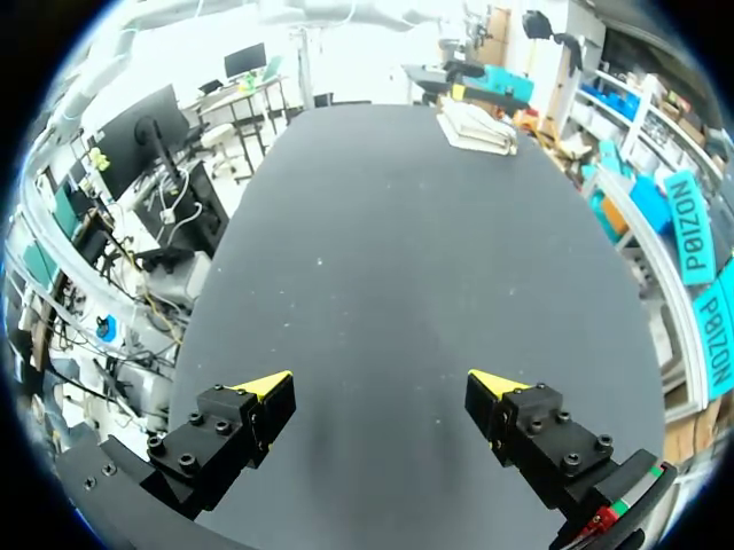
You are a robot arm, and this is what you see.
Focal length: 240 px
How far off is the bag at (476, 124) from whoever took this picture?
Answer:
16.3 in
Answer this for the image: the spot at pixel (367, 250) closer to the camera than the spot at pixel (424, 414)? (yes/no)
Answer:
no
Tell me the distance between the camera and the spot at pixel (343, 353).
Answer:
8.4 in
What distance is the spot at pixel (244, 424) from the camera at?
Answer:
2.4 in
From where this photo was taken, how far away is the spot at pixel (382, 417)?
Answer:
7.2 in
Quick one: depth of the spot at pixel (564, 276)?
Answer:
10.4 in
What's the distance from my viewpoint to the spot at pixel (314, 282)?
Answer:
10.0 in
